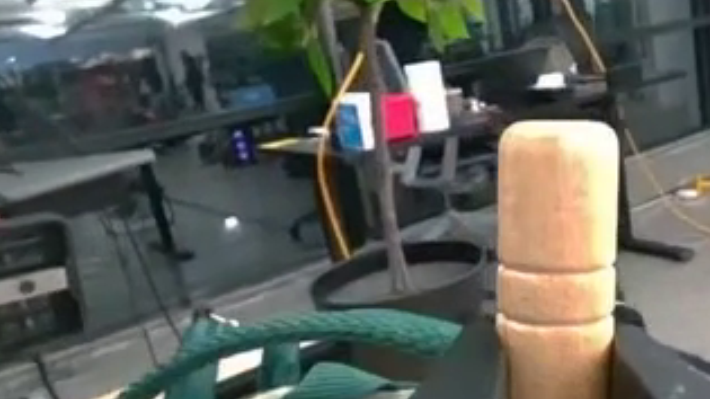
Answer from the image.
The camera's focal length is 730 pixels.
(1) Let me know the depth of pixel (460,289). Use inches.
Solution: 18.1 in
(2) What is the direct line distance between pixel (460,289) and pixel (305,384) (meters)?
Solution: 0.252 m
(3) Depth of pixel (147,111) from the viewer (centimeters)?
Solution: 376.7 cm
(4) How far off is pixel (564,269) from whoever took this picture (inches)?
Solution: 3.6 in
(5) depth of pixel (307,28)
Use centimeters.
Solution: 42.8 cm
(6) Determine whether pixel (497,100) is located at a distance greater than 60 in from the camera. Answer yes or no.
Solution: yes
